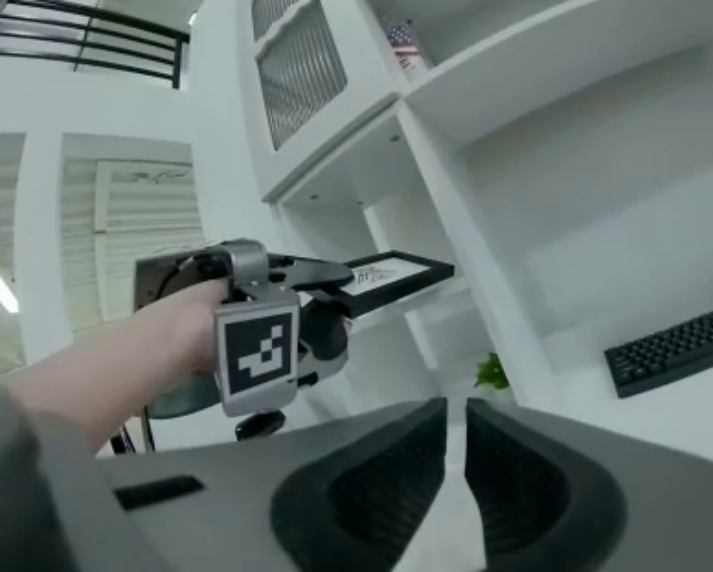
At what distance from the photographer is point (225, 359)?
0.151 metres

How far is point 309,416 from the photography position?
37.76 inches

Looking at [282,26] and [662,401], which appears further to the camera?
[282,26]

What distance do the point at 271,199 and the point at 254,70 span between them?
28.4 cm

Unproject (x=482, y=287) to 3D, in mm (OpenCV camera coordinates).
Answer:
(139, 4, 288)

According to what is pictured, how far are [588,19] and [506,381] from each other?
0.540 meters

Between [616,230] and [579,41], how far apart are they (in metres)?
0.344

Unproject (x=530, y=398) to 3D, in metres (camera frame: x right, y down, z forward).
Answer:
(0.198, 0.142, 0.277)

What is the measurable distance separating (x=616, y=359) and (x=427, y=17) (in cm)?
79.7

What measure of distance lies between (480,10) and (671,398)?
83.0 cm

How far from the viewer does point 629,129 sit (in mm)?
299

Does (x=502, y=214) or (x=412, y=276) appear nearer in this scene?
(x=412, y=276)

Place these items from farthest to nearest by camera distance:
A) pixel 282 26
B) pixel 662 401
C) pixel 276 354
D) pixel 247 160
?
pixel 247 160 → pixel 282 26 → pixel 662 401 → pixel 276 354

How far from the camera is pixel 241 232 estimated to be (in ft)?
4.142

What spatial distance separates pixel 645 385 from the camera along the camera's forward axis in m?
0.234

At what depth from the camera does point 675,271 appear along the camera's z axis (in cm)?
28.4

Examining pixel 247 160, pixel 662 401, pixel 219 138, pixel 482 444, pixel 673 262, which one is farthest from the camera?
pixel 219 138

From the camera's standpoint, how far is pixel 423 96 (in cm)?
31.3

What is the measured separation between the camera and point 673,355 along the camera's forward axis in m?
0.219

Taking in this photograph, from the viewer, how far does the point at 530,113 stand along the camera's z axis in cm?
42.1

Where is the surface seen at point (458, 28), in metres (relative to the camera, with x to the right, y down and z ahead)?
(0.183, -0.588, 0.452)

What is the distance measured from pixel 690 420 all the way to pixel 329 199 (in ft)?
2.109

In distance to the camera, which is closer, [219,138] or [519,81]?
[519,81]
